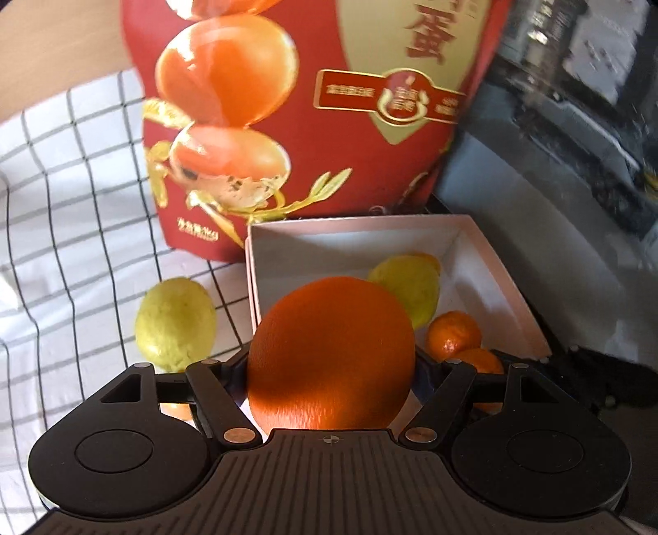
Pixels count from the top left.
Give me the range from the camera to the checked cloth seen at (70, 198).
1. 4.3 centimeters
2. 19.6 centimeters
3. 9.2 centimeters
2
Give me the range from the camera to the lemon seen at (175, 323).
1. 16.7 centimeters
2. 4.0 centimeters
3. 8.2 centimeters
1
Give me the range from the camera to the spot at (127, 410).
1. 1.6 centimeters
2. 6.1 centimeters
3. 11.9 centimeters
4. 3.1 centimeters
2
Give me the range from the camera to the red bag seen at (329, 103).
1. 16.4 centimeters
2. 8.5 centimeters
1
Give me the range from the camera to the large orange seen at (331, 358).
1. 9.6 centimeters
2. 28.4 centimeters
3. 16.5 centimeters
1
Give me the range from the camera to the spot at (224, 29).
1. 11.7 centimeters
2. 18.5 centimeters
1
Which one is deeper in the image, the spot at (410, 92) or the spot at (566, 201)?
1. the spot at (410, 92)
2. the spot at (566, 201)
2
Tell me if the spot at (276, 225) is nearer to the camera than 10 centimeters.
1. Yes
2. No
2
